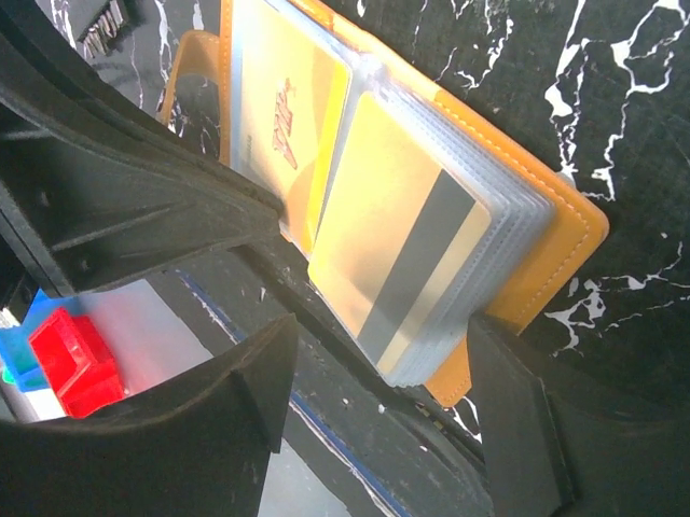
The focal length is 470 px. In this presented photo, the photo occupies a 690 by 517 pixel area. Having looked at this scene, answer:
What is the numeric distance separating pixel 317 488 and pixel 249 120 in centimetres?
25.1

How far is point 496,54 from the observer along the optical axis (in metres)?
0.114

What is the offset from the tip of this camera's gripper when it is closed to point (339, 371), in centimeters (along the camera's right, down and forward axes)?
(-1.5, 3.9, 9.8)

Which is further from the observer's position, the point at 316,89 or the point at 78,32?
the point at 78,32

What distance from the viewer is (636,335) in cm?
11.4

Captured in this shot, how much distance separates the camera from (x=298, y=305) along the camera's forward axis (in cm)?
25.0

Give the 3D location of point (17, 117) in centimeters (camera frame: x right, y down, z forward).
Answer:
(-9.4, -4.1, 14.4)

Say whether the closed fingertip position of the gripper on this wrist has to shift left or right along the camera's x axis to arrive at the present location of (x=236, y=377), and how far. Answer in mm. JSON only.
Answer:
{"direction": "left", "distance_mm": 33}

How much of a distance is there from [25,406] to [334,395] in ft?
8.444

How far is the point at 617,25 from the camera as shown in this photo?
0.092 m

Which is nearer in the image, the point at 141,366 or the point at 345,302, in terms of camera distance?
the point at 345,302

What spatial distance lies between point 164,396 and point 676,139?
11.3 centimetres

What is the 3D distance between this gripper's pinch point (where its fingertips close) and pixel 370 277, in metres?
0.018

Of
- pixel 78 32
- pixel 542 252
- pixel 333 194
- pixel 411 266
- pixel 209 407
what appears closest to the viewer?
pixel 209 407

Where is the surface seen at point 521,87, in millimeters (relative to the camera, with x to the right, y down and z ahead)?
(44, -42, 112)

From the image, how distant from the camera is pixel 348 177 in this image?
15.1 cm

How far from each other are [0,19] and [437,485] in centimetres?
24.1

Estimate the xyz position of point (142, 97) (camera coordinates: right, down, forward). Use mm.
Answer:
(-116, -93, 282)

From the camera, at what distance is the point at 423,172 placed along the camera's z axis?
0.123m

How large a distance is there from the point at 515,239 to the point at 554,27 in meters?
0.049

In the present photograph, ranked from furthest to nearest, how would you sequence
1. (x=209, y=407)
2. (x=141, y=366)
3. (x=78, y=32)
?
1. (x=141, y=366)
2. (x=78, y=32)
3. (x=209, y=407)

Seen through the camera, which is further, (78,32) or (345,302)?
(78,32)

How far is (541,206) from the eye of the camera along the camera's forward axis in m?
0.110

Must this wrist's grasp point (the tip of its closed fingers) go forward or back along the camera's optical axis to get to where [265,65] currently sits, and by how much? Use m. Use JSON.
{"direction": "forward", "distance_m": 0.021}

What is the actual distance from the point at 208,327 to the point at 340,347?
153mm

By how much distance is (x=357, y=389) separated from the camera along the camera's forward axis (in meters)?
0.239

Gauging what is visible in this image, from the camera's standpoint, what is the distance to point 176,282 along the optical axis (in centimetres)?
36.8
